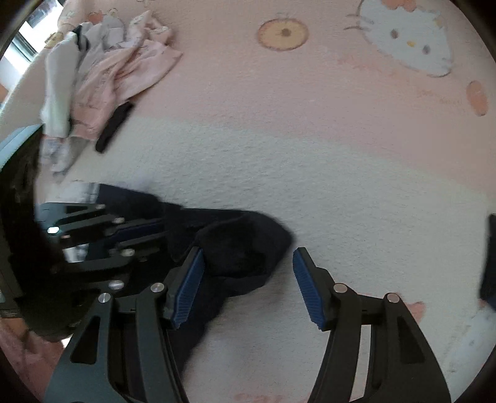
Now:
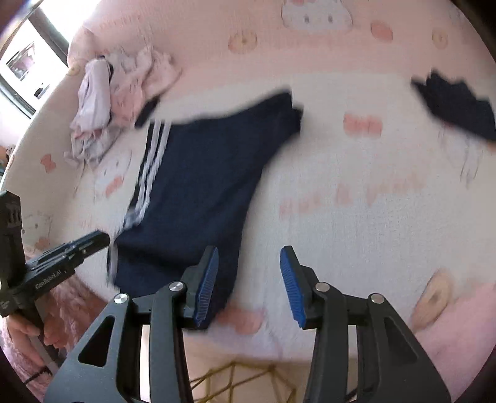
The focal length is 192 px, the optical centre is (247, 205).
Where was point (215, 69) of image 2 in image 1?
[236, 69]
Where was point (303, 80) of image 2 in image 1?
[402, 173]
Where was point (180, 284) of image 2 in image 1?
on the gripper
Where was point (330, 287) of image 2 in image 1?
on the gripper
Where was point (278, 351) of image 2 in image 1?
out of view
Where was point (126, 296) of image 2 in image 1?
on the gripper
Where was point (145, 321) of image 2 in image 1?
on the gripper
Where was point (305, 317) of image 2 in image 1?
on the gripper
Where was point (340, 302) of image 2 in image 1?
on the gripper
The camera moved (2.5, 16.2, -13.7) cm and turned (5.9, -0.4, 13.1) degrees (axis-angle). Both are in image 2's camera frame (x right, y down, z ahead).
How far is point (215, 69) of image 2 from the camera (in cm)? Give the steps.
Match in image 1: (236, 69)
Lens distortion: too large to triangulate
Depth by eye ~ 33.5 cm
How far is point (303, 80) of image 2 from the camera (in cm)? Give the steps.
Match in image 1: (402, 173)
Lens distortion: too large to triangulate
Depth by eye ~ 25.1 cm
